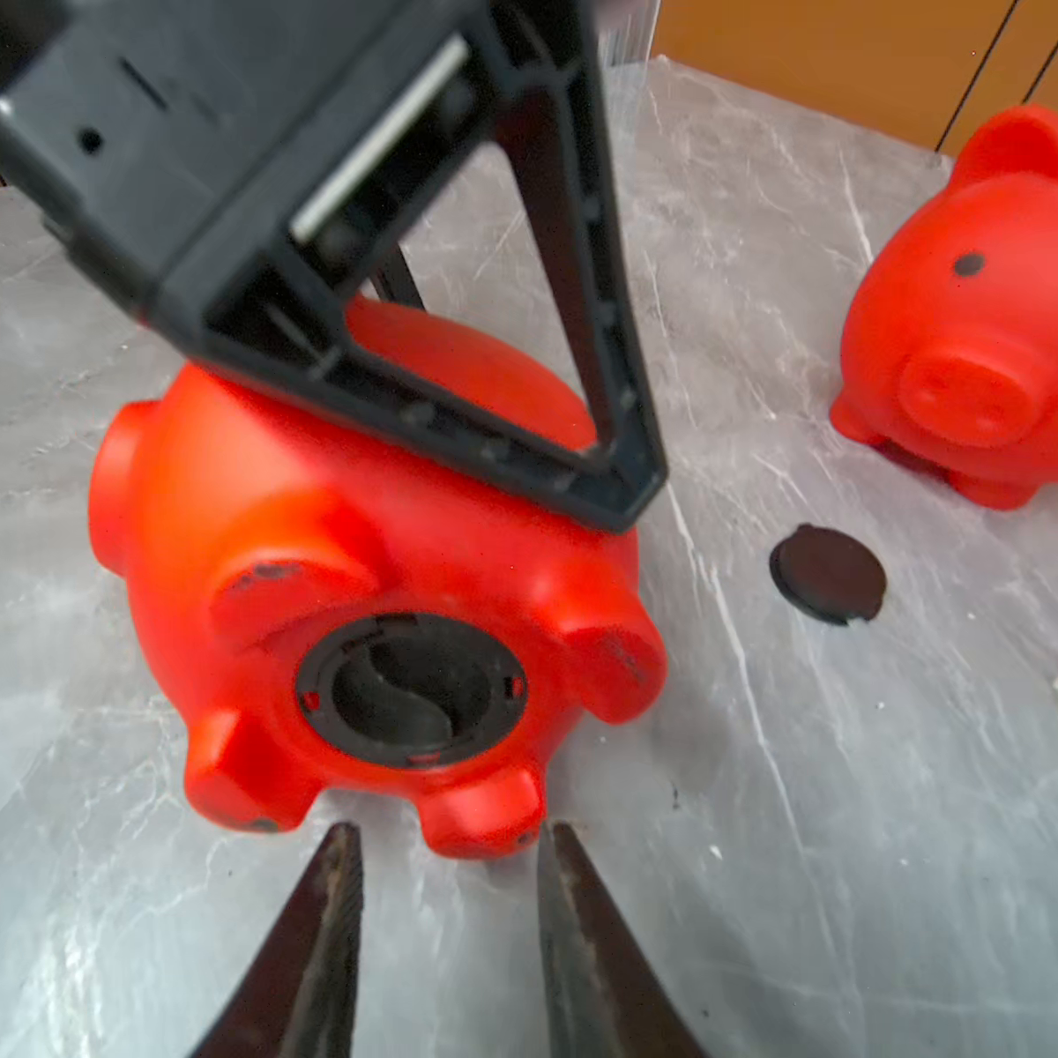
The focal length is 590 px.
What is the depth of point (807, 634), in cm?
19.1
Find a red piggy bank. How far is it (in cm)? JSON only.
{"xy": [389, 626], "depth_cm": 10.1}
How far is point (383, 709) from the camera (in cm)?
11.5
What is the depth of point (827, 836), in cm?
15.3
